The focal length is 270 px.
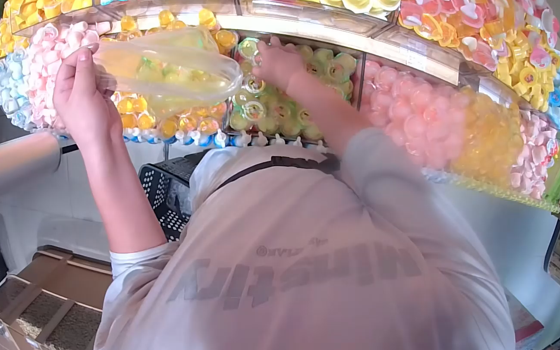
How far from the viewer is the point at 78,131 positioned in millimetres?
233

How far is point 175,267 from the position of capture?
0.854ft

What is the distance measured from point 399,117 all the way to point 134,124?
1.965ft

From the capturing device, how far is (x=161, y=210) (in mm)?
1291

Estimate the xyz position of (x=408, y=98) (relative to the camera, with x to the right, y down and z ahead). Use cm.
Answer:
(29.6, -18.1, 54.2)

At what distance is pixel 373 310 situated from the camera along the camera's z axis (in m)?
0.182

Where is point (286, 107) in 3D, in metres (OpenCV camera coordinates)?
(0.017, -0.156, 0.602)

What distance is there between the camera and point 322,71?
1.930 feet

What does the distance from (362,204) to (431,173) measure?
351 mm

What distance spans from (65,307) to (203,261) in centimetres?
144.4

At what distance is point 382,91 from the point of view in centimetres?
59.4

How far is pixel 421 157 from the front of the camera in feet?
1.935

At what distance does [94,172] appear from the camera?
257mm

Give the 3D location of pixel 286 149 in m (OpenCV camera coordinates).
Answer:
(0.012, -0.043, 0.460)

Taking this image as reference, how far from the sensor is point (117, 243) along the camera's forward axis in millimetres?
319
